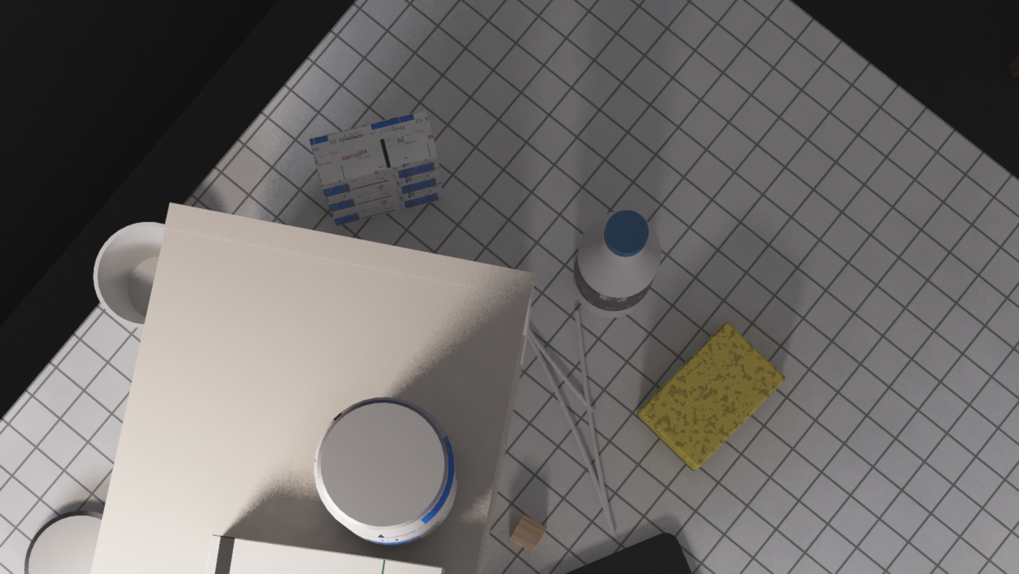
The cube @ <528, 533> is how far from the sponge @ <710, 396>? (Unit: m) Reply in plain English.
I'd say 0.17 meters.
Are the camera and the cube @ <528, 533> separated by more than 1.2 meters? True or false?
True
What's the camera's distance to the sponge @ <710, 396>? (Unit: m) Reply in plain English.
Estimated at 1.87 meters.
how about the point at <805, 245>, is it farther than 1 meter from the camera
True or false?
True
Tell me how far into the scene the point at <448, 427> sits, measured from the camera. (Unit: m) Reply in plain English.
The camera is 1.51 meters from the point at <448, 427>.
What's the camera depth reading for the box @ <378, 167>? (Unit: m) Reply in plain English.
1.76 meters, roughly.
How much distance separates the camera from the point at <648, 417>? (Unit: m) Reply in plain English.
Depth: 1.87 meters.
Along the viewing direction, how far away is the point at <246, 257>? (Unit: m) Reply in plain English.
Its depth is about 1.52 meters.
